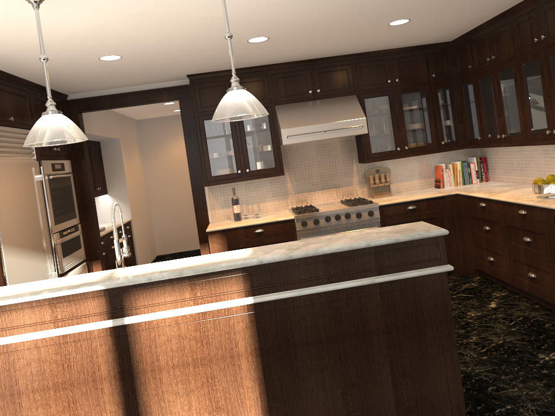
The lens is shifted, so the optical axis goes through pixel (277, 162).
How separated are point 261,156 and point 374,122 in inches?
53.2

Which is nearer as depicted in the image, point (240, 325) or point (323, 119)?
point (240, 325)

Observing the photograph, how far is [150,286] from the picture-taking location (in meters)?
2.31

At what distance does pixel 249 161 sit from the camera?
5.35 metres

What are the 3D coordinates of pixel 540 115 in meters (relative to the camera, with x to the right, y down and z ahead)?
(2.26, -0.41, 4.12)

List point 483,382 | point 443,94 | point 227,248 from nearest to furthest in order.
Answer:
point 483,382 < point 227,248 < point 443,94

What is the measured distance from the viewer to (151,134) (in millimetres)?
9035

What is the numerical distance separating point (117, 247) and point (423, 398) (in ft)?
5.99

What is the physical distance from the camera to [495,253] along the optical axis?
4.62m

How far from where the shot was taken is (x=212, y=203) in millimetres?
5620

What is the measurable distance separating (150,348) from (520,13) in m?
3.98

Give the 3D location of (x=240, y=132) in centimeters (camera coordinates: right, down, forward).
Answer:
(-41, -34, 534)

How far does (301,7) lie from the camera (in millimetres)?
3400

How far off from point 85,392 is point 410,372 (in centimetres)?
160

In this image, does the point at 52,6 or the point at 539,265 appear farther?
the point at 539,265

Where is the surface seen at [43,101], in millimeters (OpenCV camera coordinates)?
(-2341, -613, 4790)

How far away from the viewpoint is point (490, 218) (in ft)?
15.1

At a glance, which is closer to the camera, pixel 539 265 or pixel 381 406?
pixel 381 406

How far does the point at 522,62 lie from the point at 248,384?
3604 millimetres

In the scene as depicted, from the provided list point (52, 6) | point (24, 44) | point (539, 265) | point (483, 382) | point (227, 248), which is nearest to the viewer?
point (52, 6)

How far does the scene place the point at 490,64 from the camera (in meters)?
4.78

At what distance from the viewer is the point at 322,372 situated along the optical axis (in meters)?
2.39

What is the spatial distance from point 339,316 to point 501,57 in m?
3.35
